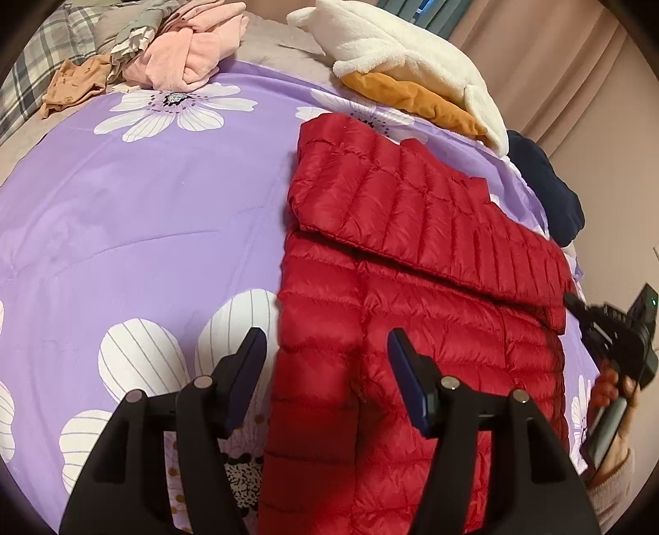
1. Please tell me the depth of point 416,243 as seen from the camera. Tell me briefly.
0.21 m.
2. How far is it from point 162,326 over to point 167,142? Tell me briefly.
~0.24 m
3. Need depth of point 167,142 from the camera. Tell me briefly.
About 0.24 m.
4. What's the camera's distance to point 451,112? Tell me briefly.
Depth: 0.43 m.
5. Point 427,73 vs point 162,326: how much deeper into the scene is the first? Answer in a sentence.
My estimate is 0.24 m.
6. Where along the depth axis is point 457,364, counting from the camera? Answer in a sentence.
It's about 0.19 m away.
